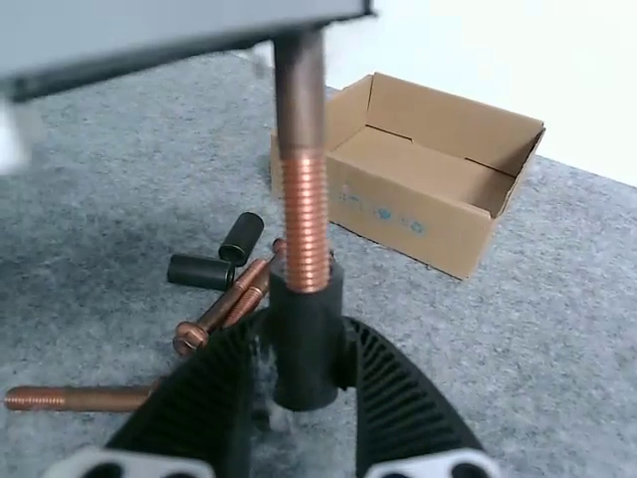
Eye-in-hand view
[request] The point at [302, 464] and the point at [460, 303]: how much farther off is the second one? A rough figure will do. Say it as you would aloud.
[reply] eight centimetres
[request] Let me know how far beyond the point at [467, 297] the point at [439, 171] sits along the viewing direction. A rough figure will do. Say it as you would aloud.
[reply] eleven centimetres
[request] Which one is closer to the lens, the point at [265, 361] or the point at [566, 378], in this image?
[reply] the point at [265, 361]
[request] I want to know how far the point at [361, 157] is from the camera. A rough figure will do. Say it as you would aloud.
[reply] thirty-nine centimetres
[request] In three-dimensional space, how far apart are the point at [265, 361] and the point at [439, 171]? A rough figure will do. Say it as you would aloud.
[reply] thirty centimetres
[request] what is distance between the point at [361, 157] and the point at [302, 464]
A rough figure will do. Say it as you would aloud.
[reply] twenty-six centimetres
